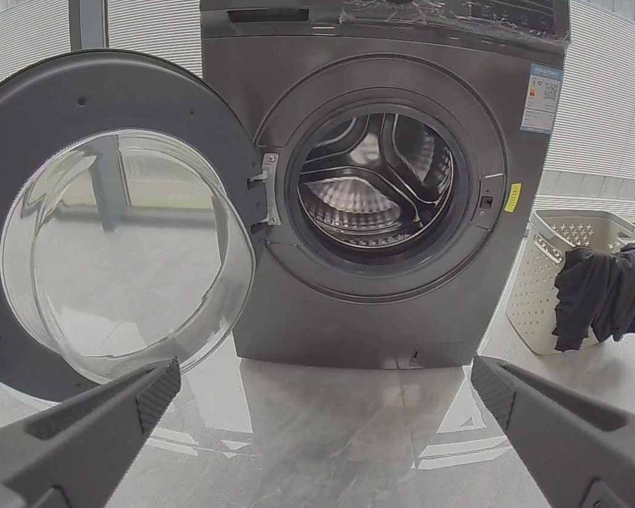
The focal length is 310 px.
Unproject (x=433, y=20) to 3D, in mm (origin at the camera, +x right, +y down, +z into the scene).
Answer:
(166, -321, 345)

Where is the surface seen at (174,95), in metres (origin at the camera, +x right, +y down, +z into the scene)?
(-0.162, -0.173, 0.301)

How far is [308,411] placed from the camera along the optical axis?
0.67 meters

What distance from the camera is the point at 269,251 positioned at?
58.4 centimetres

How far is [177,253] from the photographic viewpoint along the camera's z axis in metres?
0.36

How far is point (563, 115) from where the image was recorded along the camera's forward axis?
1.10m

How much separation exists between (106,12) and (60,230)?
1291 millimetres

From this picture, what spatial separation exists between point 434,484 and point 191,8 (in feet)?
5.26

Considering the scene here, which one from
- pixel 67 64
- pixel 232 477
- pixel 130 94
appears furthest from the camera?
pixel 232 477

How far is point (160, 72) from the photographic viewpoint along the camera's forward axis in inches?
10.90

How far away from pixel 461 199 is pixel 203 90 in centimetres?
43.8

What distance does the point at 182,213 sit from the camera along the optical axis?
1.128ft

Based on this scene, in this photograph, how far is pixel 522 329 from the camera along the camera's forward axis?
32.42 inches

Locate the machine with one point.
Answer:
(381, 164)

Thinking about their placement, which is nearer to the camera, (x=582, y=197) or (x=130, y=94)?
(x=130, y=94)

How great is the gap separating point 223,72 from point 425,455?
801 mm

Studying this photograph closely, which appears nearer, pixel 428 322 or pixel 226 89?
pixel 226 89

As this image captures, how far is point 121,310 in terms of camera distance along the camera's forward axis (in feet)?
1.10
